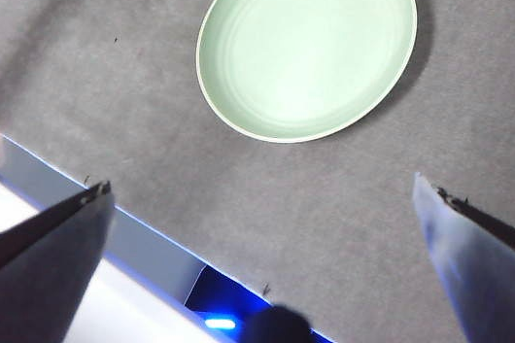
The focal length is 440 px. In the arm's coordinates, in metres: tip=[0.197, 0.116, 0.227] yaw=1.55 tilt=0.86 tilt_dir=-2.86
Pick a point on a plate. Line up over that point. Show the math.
Plate: at (307, 37)
Where the gripper would land: (364, 264)
Offset right in the picture ≈ -0.032 m
Offset up in the picture ≈ 0.192 m
Picture right, in the arm's axes = (cos(yaw), sin(yaw)) = (cos(1.55), sin(1.55)) = (0.021, 1.000)
Picture up, in the arm's axes = (-sin(yaw), cos(yaw)) = (-1.000, 0.021)
Move = offset right × picture right + offset up × picture up = -0.032 × (0.021, 1.000) + 0.192 × (-1.000, 0.021) = (-0.193, -0.028) m
Goal = tip + move = (0.197, 0.116) + (-0.193, -0.028) = (0.004, 0.088) m
Distance to move = √((-0.193)² + (-0.028)²) = 0.195 m
Lined up before the move (within 0.02 m)? 0.195 ≥ 0.02, so no
